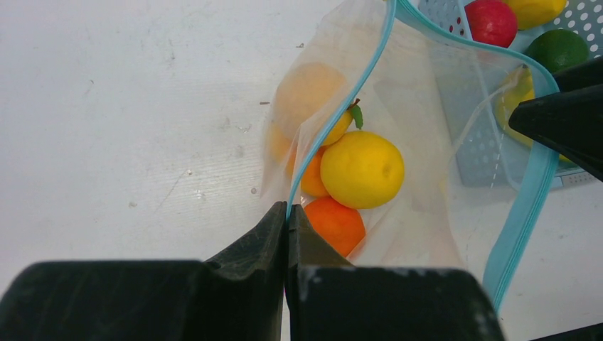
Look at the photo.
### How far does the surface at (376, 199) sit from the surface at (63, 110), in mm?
362 millimeters

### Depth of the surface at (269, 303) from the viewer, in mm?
81 millimeters

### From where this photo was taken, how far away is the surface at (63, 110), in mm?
350 millimeters

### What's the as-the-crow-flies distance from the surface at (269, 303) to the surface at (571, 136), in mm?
159 millimeters

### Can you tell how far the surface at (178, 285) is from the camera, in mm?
32 millimeters

